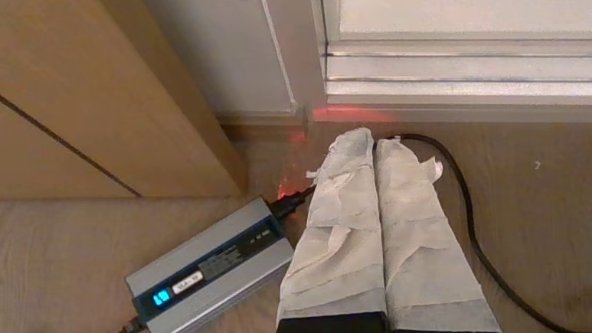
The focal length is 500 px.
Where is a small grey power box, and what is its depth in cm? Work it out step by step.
Location: (223, 263)
Opposite edges: (138, 316), (282, 229)
Apparent size = sqrt((282 - 138)^2 + (316 - 229)^2) = 168 px
True size ≈ 22.1 cm
Distance = focal length * true size / apparent size = 500 * 22.1 / 168 = 65.8 cm
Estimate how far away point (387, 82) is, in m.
0.738
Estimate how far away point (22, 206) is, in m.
0.788
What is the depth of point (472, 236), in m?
0.710
